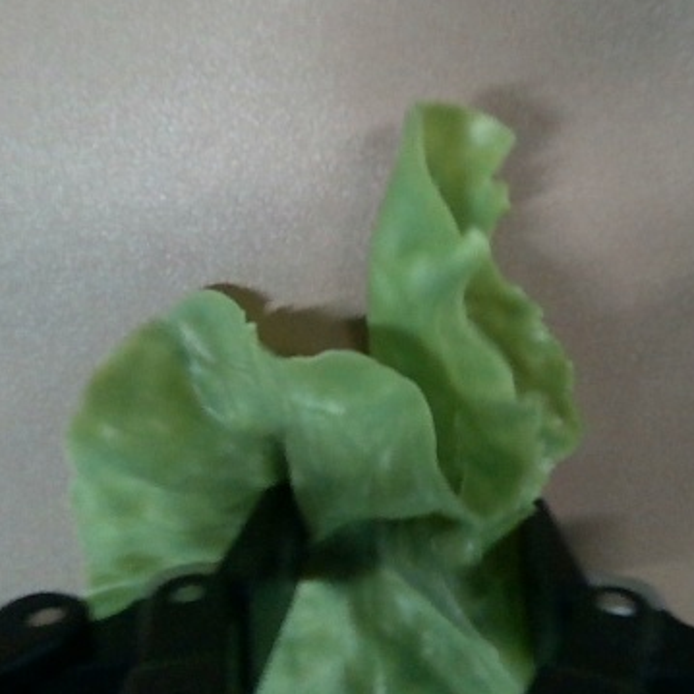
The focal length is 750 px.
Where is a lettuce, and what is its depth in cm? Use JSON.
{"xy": [416, 445], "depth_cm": 12.0}
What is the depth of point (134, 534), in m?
0.14
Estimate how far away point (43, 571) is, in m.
0.16
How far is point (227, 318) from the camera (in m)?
0.13
